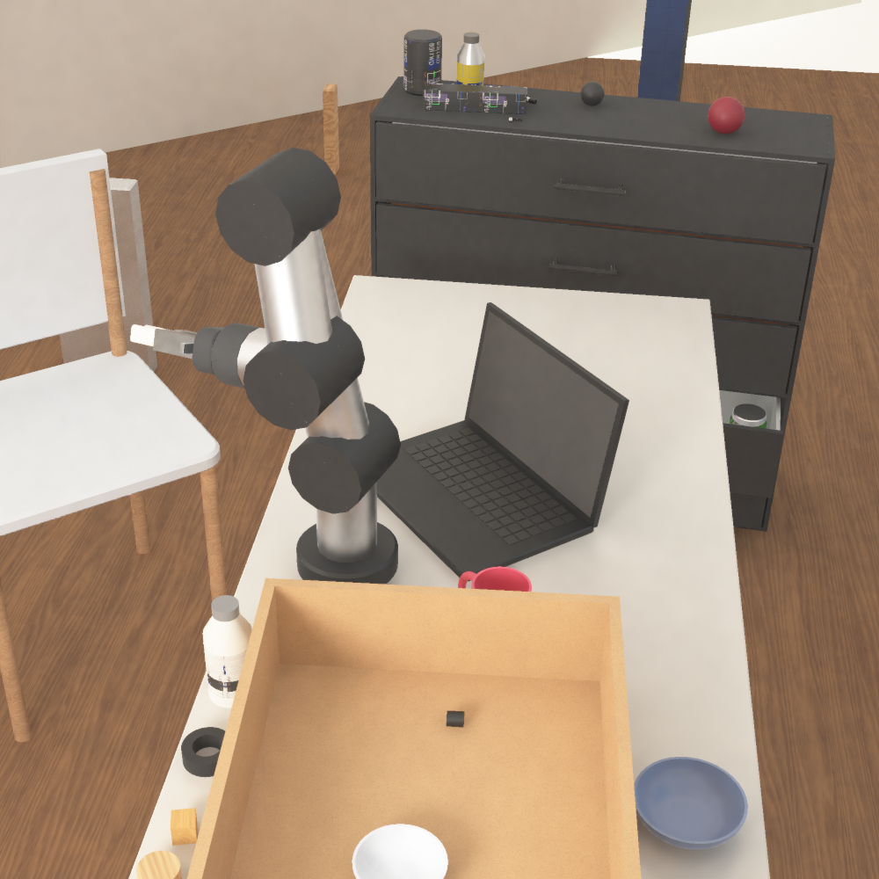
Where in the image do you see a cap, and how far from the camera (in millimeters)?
(454, 718), 1537 millimeters

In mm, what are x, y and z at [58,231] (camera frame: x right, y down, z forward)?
(-657, -358, 2396)

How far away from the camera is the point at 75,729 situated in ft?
7.894

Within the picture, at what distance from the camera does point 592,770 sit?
1.496 metres

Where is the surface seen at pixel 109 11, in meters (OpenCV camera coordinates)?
(-1.043, -1.352, 4.394)

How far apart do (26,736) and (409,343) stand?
0.939m

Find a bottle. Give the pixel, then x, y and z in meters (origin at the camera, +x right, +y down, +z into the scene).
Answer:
[225, 649], at (-0.234, 0.229, 1.521)

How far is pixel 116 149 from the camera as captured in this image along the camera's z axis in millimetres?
4629

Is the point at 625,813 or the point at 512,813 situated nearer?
the point at 625,813

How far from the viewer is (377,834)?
1387mm

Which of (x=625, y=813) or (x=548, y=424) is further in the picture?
(x=548, y=424)

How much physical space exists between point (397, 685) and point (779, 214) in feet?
4.392

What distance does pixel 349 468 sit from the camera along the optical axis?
1.629 meters

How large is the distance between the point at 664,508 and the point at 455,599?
18.13 inches

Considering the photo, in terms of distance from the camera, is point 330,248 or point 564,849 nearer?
point 564,849

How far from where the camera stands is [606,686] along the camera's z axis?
1.519 meters

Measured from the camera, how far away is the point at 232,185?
149.5 cm

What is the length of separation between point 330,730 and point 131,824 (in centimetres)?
84.1

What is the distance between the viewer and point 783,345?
267.1 centimetres
